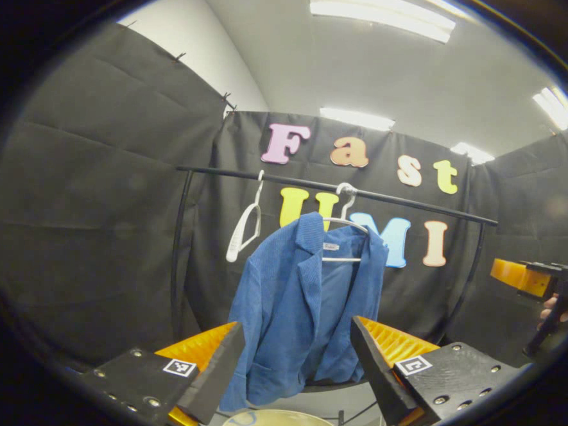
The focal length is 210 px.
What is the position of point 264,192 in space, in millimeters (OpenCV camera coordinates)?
(-120, -139, 1225)

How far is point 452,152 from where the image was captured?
42.44 inches

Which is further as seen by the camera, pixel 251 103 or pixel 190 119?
pixel 251 103

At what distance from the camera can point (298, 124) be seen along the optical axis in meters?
1.312

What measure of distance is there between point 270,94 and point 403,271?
10.869ft

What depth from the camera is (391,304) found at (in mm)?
962

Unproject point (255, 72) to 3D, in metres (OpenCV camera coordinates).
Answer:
(-0.427, -2.247, 2.224)

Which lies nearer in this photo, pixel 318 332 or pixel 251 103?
pixel 318 332

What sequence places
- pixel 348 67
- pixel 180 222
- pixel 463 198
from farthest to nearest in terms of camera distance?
1. pixel 348 67
2. pixel 463 198
3. pixel 180 222

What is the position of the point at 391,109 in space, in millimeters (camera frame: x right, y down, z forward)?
(1606, -1811, 2428)

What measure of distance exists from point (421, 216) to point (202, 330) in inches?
62.46

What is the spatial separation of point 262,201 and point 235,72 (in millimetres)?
1889

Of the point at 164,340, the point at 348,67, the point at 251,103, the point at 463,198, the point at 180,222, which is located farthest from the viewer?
the point at 251,103

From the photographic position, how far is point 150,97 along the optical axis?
703mm

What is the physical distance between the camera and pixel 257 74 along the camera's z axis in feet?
7.415

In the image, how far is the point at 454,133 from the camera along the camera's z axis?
88.07 inches

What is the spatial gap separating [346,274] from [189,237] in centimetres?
93.8

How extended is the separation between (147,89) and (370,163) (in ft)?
4.577

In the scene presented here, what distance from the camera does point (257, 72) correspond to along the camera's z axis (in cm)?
222.4

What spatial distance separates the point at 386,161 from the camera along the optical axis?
3.874 feet

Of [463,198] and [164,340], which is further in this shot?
[463,198]

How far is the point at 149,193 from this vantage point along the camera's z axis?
0.849 m

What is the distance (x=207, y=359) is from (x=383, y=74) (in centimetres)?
284.5
